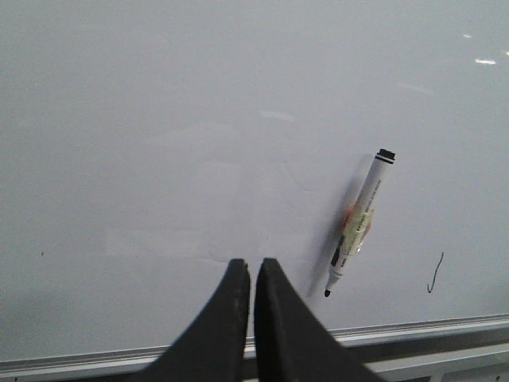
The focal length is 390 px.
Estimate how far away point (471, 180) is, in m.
0.380
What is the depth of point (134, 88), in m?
0.247
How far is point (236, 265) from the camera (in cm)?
10.8
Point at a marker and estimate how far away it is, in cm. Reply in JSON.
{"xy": [358, 224], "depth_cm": 33.2}
